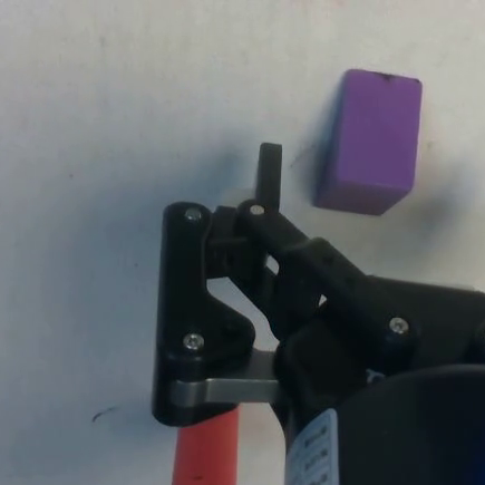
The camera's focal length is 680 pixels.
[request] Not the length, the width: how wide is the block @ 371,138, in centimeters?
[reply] 3.2 centimeters
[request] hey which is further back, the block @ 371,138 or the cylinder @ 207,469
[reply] the cylinder
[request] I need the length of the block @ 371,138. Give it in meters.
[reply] 0.056 meters
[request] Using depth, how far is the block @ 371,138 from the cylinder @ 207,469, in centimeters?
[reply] 15.5 centimeters
